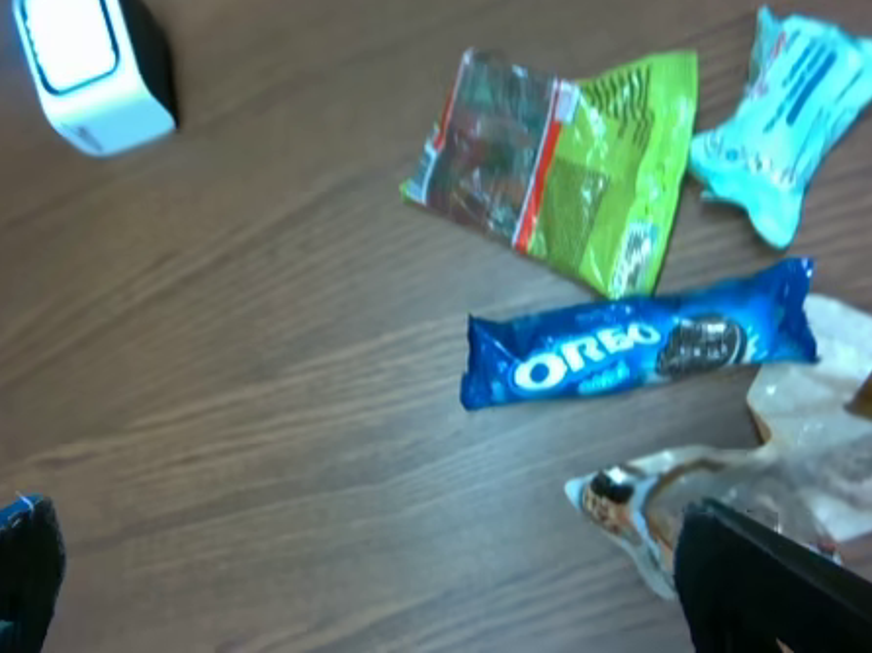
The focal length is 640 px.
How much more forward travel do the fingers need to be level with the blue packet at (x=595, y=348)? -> 23.8 cm
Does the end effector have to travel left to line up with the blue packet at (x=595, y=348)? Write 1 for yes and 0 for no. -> 0
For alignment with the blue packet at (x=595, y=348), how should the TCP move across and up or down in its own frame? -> right: 12.6 cm, down: 10.1 cm
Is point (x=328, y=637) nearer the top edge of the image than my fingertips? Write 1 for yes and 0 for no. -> 0
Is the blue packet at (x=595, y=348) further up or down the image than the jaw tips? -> up
